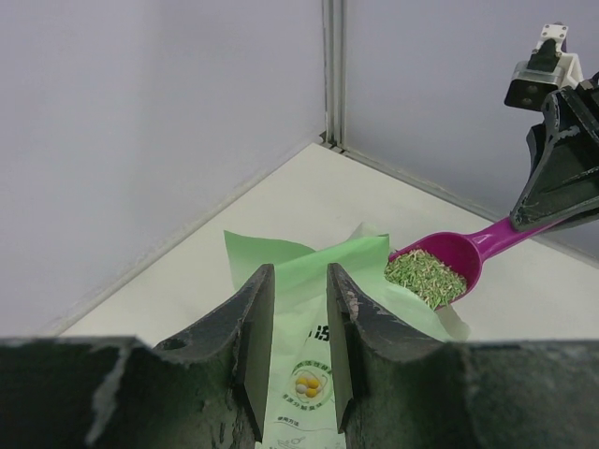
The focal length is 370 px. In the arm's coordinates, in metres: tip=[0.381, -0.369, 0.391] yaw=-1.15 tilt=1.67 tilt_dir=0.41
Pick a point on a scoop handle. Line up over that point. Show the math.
Scoop handle: pixel (498, 238)
Where the gripper would land: (321, 429)
Offset right in the picture ≈ 0.151 m
Offset up in the picture ≈ 0.105 m
Picture right, in the arm's axes = (cos(yaw), sin(yaw)) = (cos(-1.15), sin(-1.15)) = (0.408, -0.913)
Picture up, in the arm's axes = (-sin(yaw), cos(yaw)) = (0.913, 0.408)
Move = offset right × picture right + offset up × picture up = 0.151 × (0.408, -0.913) + 0.105 × (0.913, 0.408) = (0.157, -0.095) m
Goal = tip + move = (0.381, -0.369) + (0.157, -0.095) = (0.538, -0.464) m
Distance to move = √(0.157² + (-0.095)²) = 0.184 m
Already lined up (within 0.02 m)? 0.184 ≥ 0.02, so no
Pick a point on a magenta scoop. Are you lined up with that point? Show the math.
Magenta scoop: pixel (464, 253)
Where the gripper would land: (321, 429)
Offset right in the picture ≈ 0.127 m
Offset up in the picture ≈ 0.102 m
Picture right, in the arm's axes = (cos(yaw), sin(yaw)) = (cos(-1.15), sin(-1.15)) = (0.408, -0.913)
Picture up, in the arm's axes = (-sin(yaw), cos(yaw)) = (0.913, 0.408)
Move = offset right × picture right + offset up × picture up = 0.127 × (0.408, -0.913) + 0.102 × (0.913, 0.408) = (0.145, -0.074) m
Goal = tip + move = (0.381, -0.369) + (0.145, -0.074) = (0.526, -0.443) m
Distance to move = √(0.145² + (-0.074)²) = 0.163 m
Lined up (within 0.02 m)? 0.163 ≥ 0.02, so no
